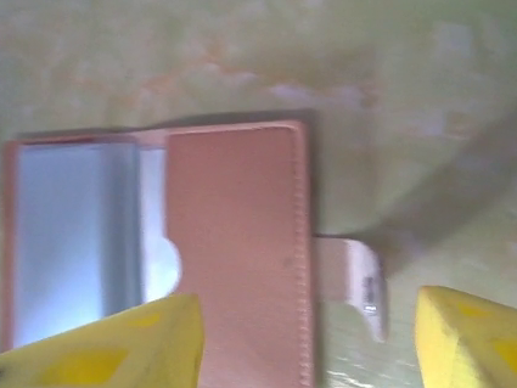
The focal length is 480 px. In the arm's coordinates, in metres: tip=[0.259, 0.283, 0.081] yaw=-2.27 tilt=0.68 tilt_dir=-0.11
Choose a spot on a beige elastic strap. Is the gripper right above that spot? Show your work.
Beige elastic strap: at (348, 269)
Going straight down, the gripper lands at: (393, 258)
Offset right in the picture ≈ -0.015 m
Offset up in the picture ≈ -0.004 m
Picture right, in the arm's axes = (cos(yaw), sin(yaw)) = (cos(-2.27), sin(-2.27)) = (-0.644, -0.765)
Picture up, in the arm's axes = (-sin(yaw), cos(yaw)) = (0.765, -0.644)
Move = offset right × picture right + offset up × picture up = -0.015 × (-0.644, -0.765) + (-0.004) × (0.765, -0.644) = (0.007, 0.014) m
New position = tip + move = (0.259, 0.283) + (0.007, 0.014) = (0.266, 0.297) m
Distance to move = √(0.007² + 0.014²) = 0.016 m
Lined up (within 0.02 m)? 0.016 < 0.02, so yes
